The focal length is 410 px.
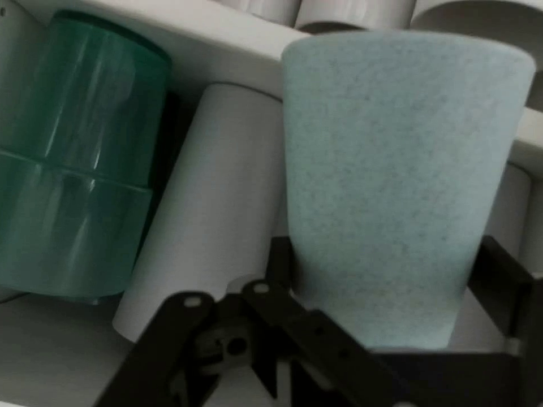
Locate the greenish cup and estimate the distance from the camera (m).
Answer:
(404, 180), 0.116 m

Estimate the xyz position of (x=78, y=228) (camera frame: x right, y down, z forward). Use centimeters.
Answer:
(-9.9, 1.3, 22.4)

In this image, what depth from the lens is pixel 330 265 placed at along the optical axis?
0.439 ft

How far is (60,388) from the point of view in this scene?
0.219 metres

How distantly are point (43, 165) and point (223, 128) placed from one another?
0.101 m

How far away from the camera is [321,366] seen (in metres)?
0.082

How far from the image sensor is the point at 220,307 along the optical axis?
120 mm

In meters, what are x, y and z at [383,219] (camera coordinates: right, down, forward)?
(0.034, 0.005, 0.122)

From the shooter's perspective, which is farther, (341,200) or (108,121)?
(108,121)

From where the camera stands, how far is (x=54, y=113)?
22.2cm

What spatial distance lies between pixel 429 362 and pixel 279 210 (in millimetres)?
201

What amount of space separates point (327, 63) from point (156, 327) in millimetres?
82

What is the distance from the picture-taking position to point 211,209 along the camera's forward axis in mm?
259

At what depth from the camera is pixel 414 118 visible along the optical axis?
10.9cm

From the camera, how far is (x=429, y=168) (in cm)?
11.4

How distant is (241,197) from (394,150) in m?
0.158

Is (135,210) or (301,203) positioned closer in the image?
(301,203)

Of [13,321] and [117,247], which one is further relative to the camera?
[13,321]
